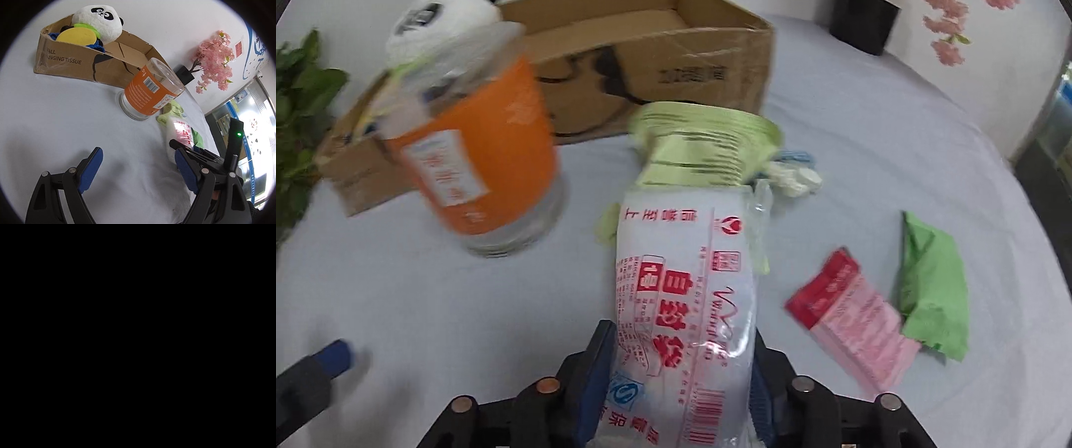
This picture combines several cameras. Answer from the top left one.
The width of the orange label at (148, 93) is 7.6 cm.
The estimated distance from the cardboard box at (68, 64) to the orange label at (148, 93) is 15.6 cm.
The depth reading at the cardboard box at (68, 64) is 14.2 cm.
